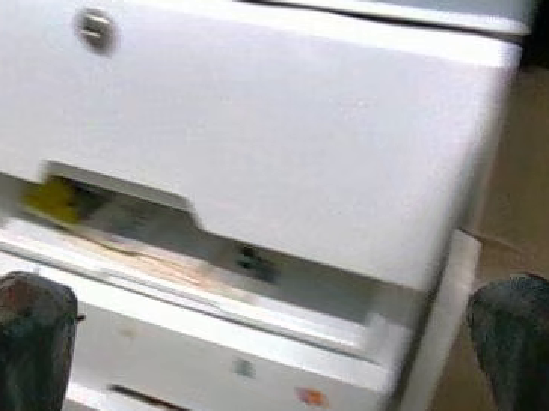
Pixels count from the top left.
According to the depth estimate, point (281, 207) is 0.371 m from the camera.
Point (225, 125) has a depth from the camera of 0.349 m.
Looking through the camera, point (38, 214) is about 0.555 m away.
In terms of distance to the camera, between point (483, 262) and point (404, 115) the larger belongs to point (404, 115).
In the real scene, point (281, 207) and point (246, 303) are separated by 0.155 m, point to point.
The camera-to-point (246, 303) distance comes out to 0.502 m.
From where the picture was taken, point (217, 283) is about 0.507 m away.
